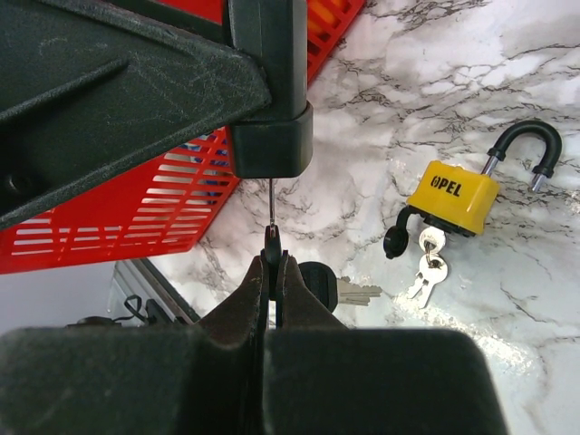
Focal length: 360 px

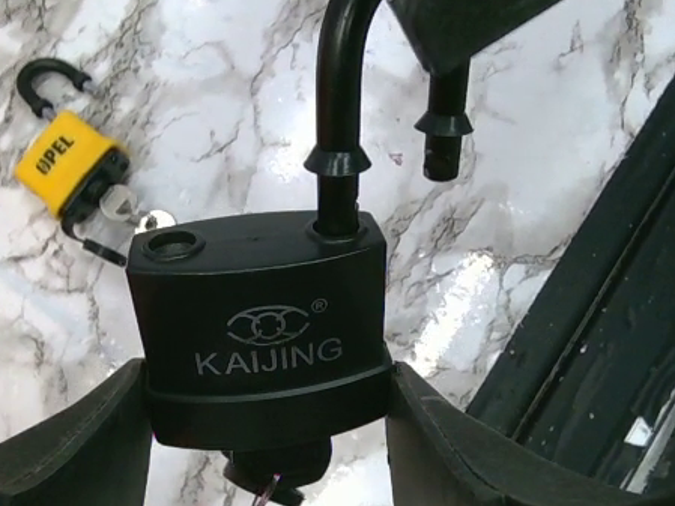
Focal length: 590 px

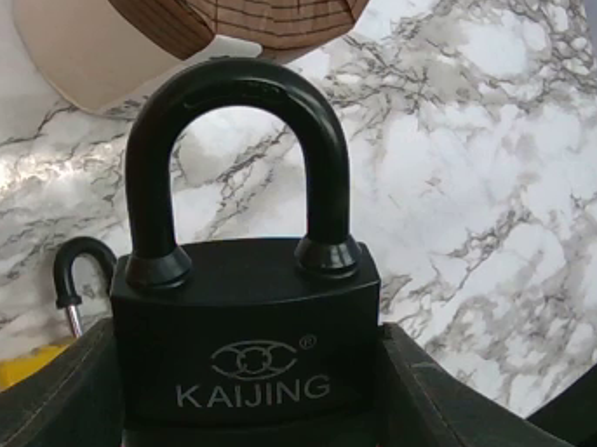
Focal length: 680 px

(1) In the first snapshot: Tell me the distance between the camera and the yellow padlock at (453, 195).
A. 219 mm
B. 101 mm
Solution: A.
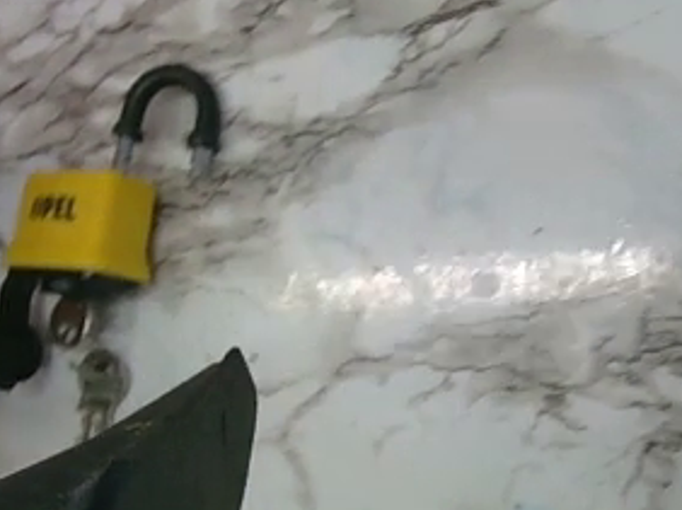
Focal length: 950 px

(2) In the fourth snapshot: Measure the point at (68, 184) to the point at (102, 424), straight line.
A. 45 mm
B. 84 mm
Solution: B.
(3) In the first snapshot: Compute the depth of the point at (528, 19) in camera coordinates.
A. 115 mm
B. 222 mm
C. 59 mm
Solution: B.
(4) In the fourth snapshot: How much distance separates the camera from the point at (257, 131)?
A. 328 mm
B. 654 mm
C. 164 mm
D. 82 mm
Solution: A.
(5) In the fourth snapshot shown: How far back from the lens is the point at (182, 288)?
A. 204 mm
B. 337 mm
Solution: B.
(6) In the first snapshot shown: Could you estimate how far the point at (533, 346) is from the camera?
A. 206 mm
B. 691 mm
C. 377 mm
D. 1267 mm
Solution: A.
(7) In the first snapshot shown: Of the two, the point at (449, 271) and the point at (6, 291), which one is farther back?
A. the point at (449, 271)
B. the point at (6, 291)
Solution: B.
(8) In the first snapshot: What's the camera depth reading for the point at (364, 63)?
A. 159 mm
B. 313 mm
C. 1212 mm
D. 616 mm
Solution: B.
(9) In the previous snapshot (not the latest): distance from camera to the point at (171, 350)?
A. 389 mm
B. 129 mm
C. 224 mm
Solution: B.
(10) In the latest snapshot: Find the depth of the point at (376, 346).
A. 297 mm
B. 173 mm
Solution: A.
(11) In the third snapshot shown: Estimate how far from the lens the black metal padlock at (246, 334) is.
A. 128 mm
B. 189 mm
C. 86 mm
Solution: A.
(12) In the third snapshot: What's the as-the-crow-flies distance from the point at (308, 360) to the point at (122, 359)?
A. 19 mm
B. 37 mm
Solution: B.
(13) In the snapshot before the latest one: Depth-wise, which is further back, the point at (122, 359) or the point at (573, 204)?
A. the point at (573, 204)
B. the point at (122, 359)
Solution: A.
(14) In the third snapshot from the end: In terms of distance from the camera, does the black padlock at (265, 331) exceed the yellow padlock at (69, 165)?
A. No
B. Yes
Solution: A.
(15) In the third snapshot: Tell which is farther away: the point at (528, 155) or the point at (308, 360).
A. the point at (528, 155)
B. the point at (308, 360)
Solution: A.
